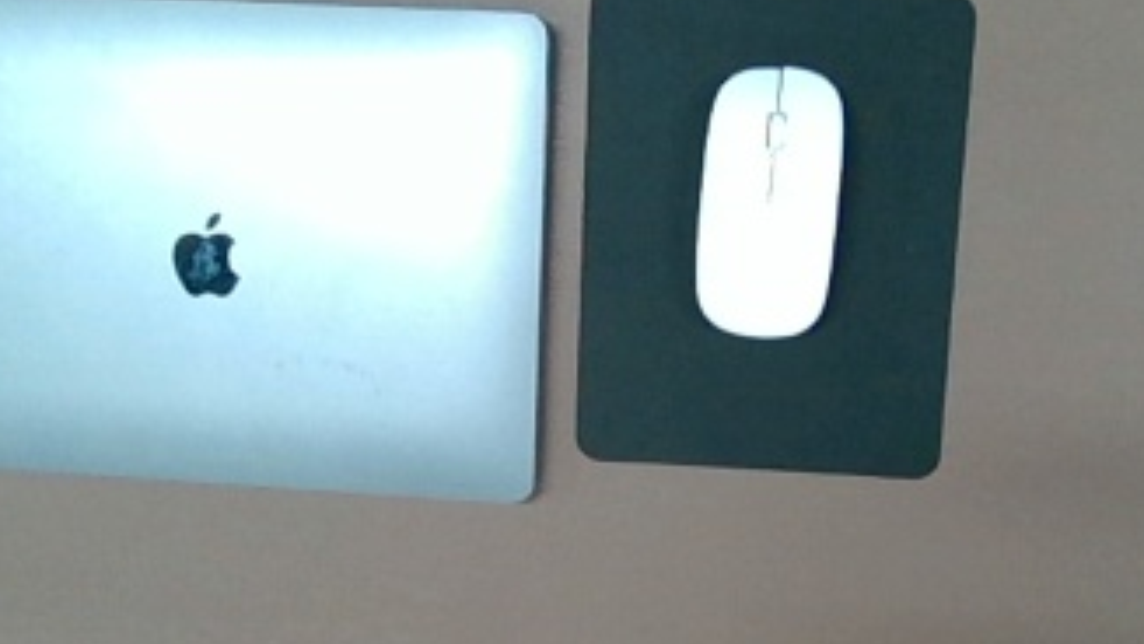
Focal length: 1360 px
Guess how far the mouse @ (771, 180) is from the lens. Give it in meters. around 0.57 m
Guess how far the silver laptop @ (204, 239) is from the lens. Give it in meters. around 0.60 m
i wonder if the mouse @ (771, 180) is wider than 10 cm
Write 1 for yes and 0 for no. 0
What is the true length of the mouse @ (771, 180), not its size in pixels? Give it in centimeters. around 11 cm
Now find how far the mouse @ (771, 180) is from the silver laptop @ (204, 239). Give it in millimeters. around 253 mm
